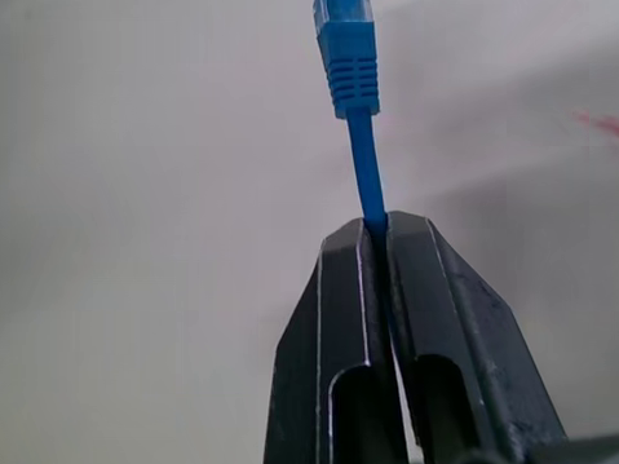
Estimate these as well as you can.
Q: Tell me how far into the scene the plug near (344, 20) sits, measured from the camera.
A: Roughly 9.3 centimetres from the viewpoint.
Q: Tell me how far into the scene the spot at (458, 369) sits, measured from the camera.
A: Roughly 6.1 centimetres from the viewpoint.
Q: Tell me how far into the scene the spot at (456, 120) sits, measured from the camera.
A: Roughly 13.4 centimetres from the viewpoint.
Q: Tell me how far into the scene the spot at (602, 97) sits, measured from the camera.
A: Roughly 13.2 centimetres from the viewpoint.
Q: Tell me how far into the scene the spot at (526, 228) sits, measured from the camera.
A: Roughly 12.3 centimetres from the viewpoint.
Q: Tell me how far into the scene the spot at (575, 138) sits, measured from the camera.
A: Roughly 12.9 centimetres from the viewpoint.
